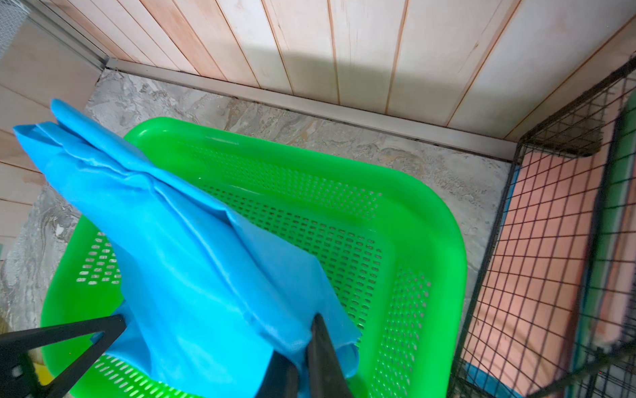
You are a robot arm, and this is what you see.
Estimate the distance between the camera and the surface at (375, 162). In centimeters, please. A rough figure will do.
30cm

Measure the basket located at (432, 242) to the surface at (443, 312), straight line. In centimeters, please. A rough figure will do.
5cm

Let me know the depth of the basket located at (432, 242). In centimeters, please. A rough figure will do.
18cm

